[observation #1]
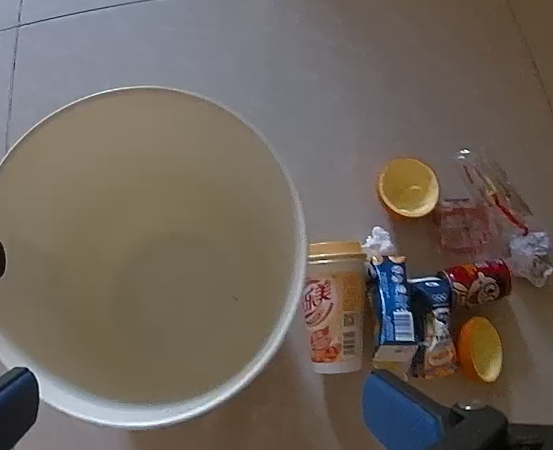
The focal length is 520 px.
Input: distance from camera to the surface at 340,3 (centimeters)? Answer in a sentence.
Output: The distance between the lens and the surface at 340,3 is 72.9 centimeters.
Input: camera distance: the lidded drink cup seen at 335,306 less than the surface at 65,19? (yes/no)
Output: yes
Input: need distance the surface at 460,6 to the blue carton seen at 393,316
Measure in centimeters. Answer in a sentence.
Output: The surface at 460,6 and the blue carton seen at 393,316 are 51.1 centimeters apart.
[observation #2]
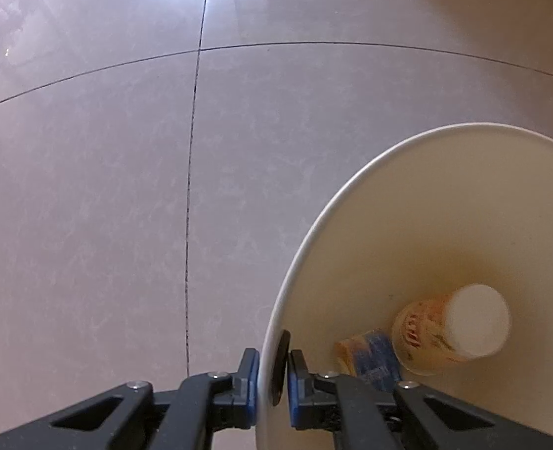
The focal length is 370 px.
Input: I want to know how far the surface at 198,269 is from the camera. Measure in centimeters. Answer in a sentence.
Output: From the lens, the surface at 198,269 is about 38.8 centimeters away.
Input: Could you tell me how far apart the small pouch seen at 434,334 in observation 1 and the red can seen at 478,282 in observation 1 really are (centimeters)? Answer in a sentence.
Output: The small pouch seen at 434,334 in observation 1 and the red can seen at 478,282 in observation 1 are 8.3 centimeters apart.
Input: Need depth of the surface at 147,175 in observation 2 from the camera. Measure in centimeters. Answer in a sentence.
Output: The camera sees the surface at 147,175 in observation 2 at a depth of 42.2 centimeters.
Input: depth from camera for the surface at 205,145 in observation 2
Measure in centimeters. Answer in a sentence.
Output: The surface at 205,145 in observation 2 sits 43.2 centimeters from the camera.
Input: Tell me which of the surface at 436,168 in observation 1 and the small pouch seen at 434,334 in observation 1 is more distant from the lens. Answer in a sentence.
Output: Between the small pouch seen at 434,334 in observation 1 and the surface at 436,168 in observation 1, the one that lies farther from the camera is the surface at 436,168 in observation 1.
